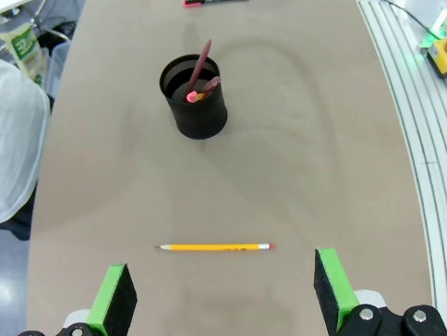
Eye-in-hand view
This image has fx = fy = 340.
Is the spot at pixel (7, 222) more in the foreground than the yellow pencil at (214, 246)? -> Nope
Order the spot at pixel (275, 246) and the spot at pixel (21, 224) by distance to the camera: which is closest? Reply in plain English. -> Going with the spot at pixel (275, 246).
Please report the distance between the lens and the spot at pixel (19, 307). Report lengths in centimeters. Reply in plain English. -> It's 136.6 cm away.
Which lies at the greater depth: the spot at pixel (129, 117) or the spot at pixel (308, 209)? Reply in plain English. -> The spot at pixel (129, 117) lies farther out.
